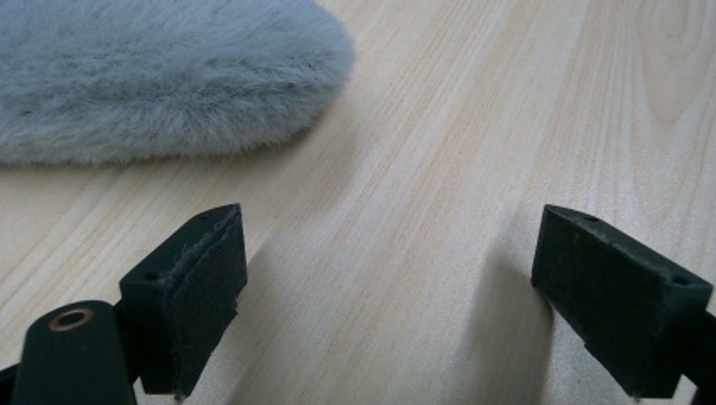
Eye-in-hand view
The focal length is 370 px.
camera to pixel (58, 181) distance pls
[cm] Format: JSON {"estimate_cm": 11.9}
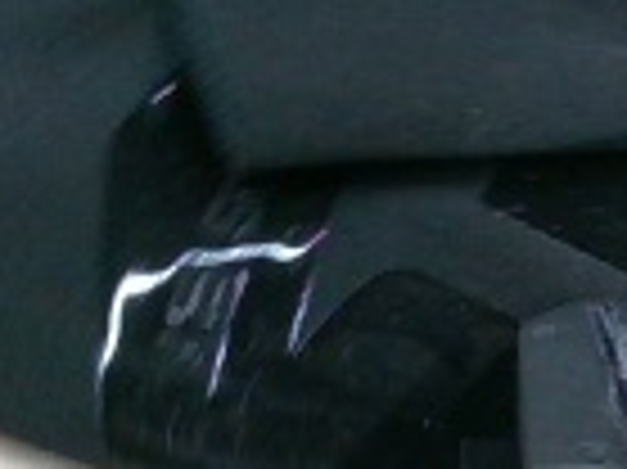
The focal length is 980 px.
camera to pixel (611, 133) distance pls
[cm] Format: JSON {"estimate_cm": 12.2}
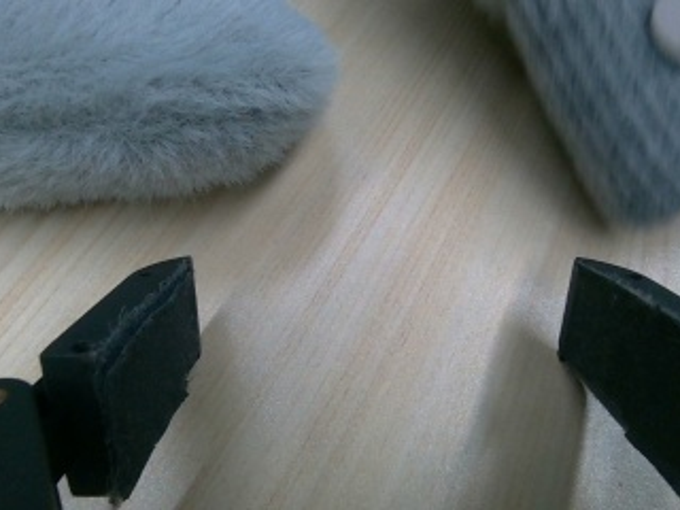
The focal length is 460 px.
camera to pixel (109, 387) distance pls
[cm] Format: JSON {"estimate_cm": 6.1}
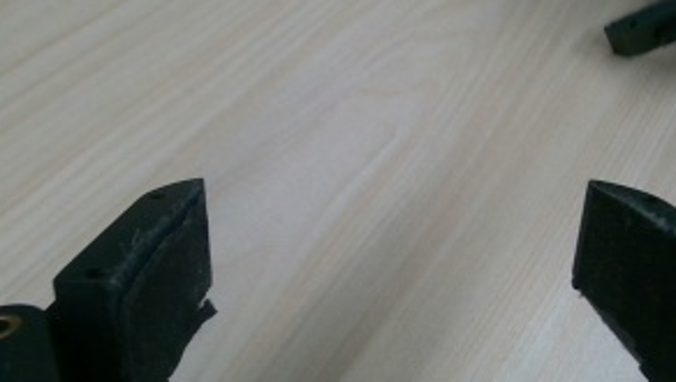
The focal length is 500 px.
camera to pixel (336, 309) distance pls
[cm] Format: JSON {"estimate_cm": 17.9}
